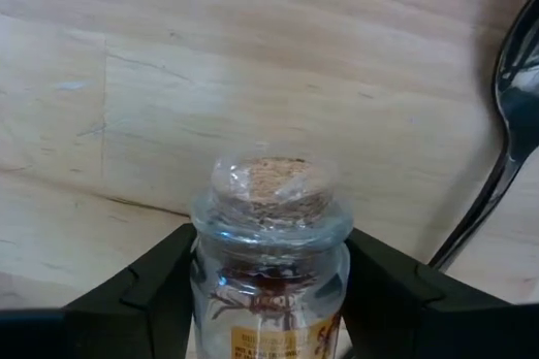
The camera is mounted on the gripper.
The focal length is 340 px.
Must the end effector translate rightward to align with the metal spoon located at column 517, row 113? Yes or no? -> yes
